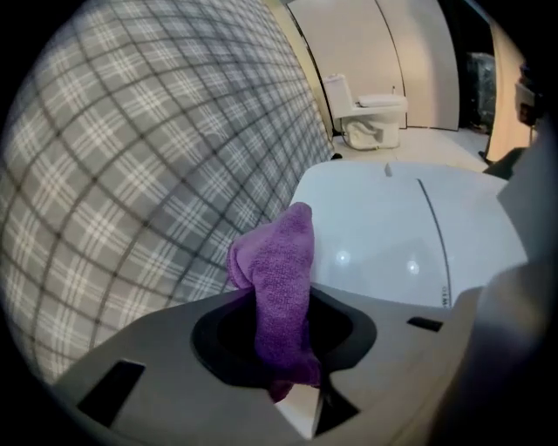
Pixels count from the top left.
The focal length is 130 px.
Prompt: How far off is the spot at pixel <206, 164> from whoever took this picture? No need to be exact. Reply in plain English.
Response: Looks like 0.18m.

Prompt: Does the spot at pixel <219, 254> appear closer to the camera than the spot at pixel <273, 269> in this picture? (Y/N)
Response: N.

Prompt: Quick one: depth of the spot at pixel <270, 255>? No need to be exact. Reply in plain English.
Response: Close to 0.08m.

Prompt: Order the spot at pixel <354, 140> and the spot at pixel <288, 135> by distance to the camera: which is closest? Reply in plain English.
Response: That's the spot at pixel <288, 135>.

Prompt: Report the depth value at the spot at pixel <278, 247>. No need to be exact. Reply in plain English.
Response: About 0.09m from the camera.

